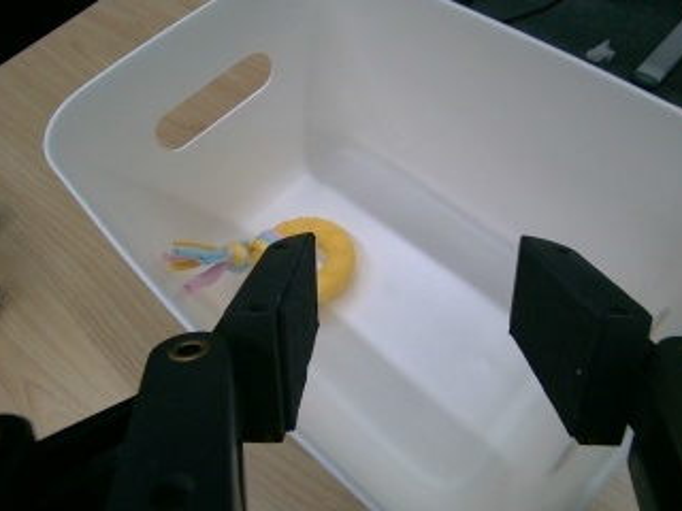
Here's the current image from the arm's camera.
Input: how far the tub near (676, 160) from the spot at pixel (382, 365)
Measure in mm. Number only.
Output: 189
